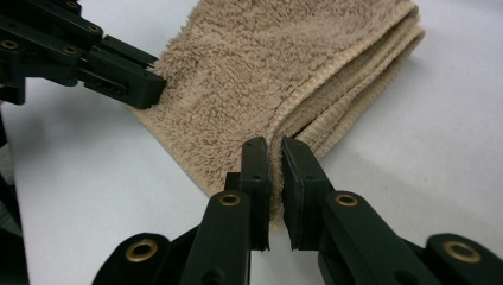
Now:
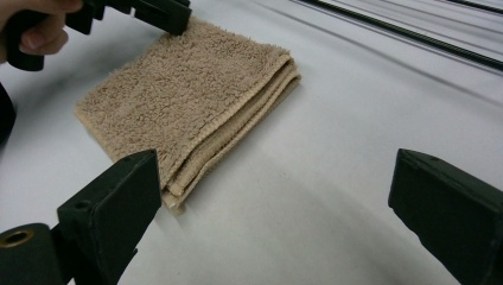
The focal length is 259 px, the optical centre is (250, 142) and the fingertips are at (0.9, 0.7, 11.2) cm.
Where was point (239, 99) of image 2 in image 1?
[332, 60]
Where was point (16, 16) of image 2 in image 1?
out of view
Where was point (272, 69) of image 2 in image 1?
[385, 23]
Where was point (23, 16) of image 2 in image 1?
out of view
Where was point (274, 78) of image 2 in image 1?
[386, 39]
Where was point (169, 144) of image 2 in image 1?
[247, 138]
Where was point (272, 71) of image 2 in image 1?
[385, 25]
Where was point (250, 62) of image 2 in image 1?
[345, 19]
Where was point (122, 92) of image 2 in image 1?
[182, 80]
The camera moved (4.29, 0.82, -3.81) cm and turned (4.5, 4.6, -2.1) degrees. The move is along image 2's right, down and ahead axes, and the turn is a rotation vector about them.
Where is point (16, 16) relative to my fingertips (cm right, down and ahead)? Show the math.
Match in image 1: out of view, so can't triangulate
Depth by eye: about 18.8 cm
Right of the camera: about -17.2 cm
Down from the camera: about -9.2 cm
Offset = (right, down, depth) - fingertips = (-17.2, -9.2, 18.8) - (0.9, 0.7, 11.2) = (-18.1, -9.9, 7.6) cm
Between the fingers? no
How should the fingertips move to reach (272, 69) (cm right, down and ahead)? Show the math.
Match in image 1: (385, 23)
Lens distortion: small
Corrected for the turn = (385, 23) rotated by (-4.5, -4.6, 2.1) degrees = (360, 55)
Disparity in x = 360 - 272 = 88 px
Pixels from centre = 360 - 250 = 110 px
Depth = (focal length * move right - pixels from centre * move ahead) / disparity = (259 * 4.29 - 110 * (-3.81)) / 88 = (1111.11 - (-419.1)) / 88 = 1530.21 / 88 = 17.4 cm
Right of the camera = (x - centre x) * depth / focal length = (272 - 250) * 17.4 / 259 = 1.5 cm
Down from the camera = (y - centre y) * depth / focal length = (69 - 142) * 17.4 / 259 = -4.9 cm
Offset = (right, down, depth) - fingertips = (1.5, -4.9, 17.4) - (0.9, 0.7, 11.2) = (0.6, -5.6, 6.2) cm
Between the fingers? no
